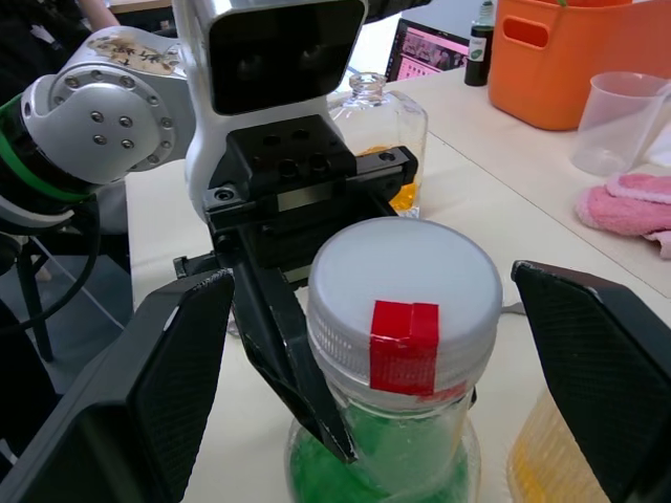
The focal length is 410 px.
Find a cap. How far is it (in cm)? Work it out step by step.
Position in the image: (404, 303)
Endpoints: (309, 298), (494, 329)
Span in pixels = √((494 − 309)² + (329 − 298)²) = 188 px
Actual span ≈ 3.5 cm
Depth = focal length × actual span ÷ span in pixels = 410 × 3.5 ÷ 188 = 7.6 cm
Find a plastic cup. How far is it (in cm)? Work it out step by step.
Position in the image: (625, 100)
Endpoints: (583, 114), (649, 131)
Span in pixels = √((649 − 583)² + (131 − 114)²) = 68 px
Actual span ≈ 6.9 cm
Depth = focal length × actual span ÷ span in pixels = 410 × 6.9 ÷ 68 = 41.6 cm
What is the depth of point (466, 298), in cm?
7.7
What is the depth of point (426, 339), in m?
0.068
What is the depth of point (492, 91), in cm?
59.3
